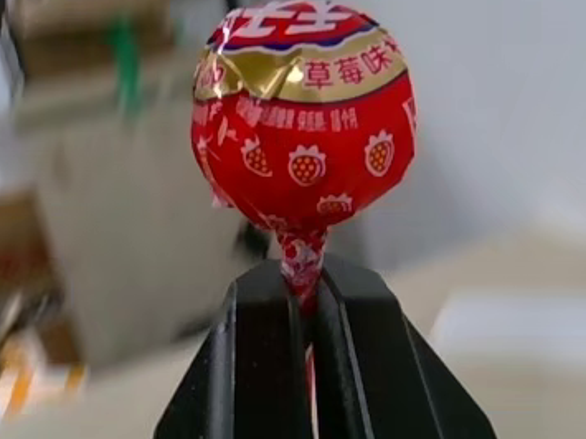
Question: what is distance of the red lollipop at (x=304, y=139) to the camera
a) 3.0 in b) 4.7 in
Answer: a)

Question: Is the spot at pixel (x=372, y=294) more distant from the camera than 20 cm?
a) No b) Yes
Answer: a)

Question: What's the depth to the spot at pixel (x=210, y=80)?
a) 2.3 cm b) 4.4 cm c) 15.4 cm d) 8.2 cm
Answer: d)

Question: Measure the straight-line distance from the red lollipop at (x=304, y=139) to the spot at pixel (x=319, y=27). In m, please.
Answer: 0.017 m

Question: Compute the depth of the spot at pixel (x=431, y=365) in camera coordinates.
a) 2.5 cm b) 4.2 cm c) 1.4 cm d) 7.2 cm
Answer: d)

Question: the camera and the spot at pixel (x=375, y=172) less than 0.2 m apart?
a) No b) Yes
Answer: b)

